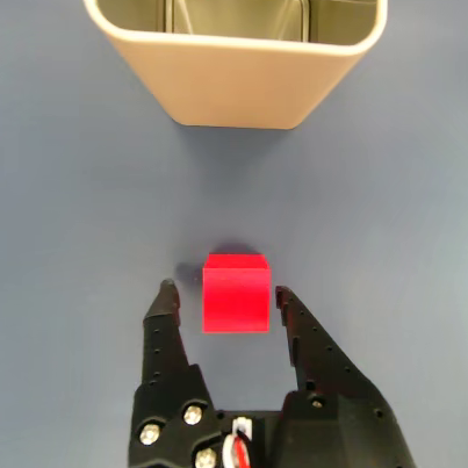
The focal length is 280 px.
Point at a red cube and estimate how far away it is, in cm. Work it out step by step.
Position in the image: (235, 279)
Edges: (203, 293), (269, 293)
Apparent span = 269 − 203 = 66 px
Actual span ≈ 3.2 cm
Distance = focal length × actual span ÷ apparent span = 280 × 3.2 ÷ 66 = 13.6 cm
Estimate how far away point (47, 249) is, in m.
0.174
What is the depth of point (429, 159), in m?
0.192
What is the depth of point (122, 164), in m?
0.179
